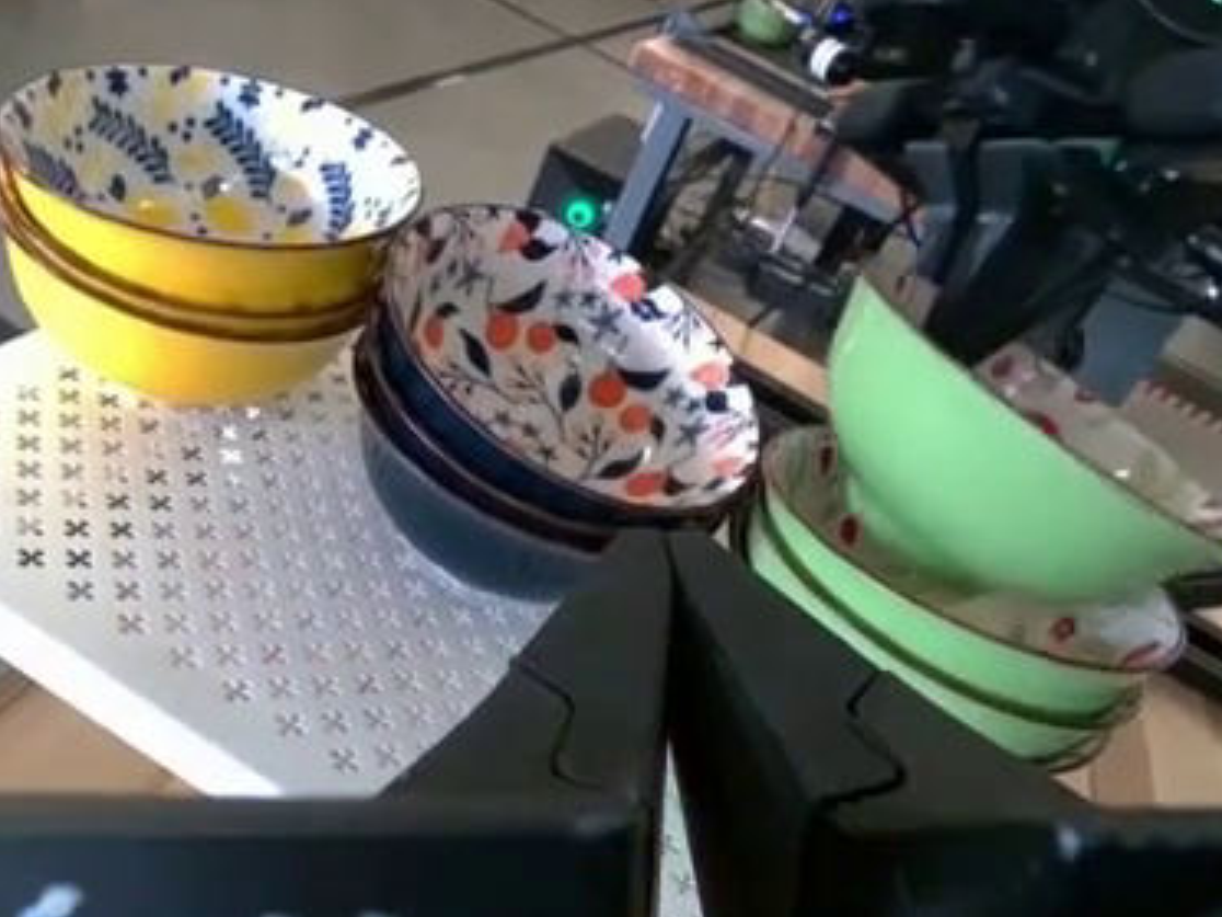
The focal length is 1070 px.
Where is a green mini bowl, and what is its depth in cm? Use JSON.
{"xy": [1059, 655], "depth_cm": 25.5}
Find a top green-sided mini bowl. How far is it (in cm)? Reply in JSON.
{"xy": [980, 497], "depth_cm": 26.7}
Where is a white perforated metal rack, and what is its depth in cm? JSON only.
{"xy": [156, 547], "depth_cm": 29.2}
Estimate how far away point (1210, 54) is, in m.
0.256
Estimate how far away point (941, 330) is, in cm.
33.2
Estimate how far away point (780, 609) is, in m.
0.087
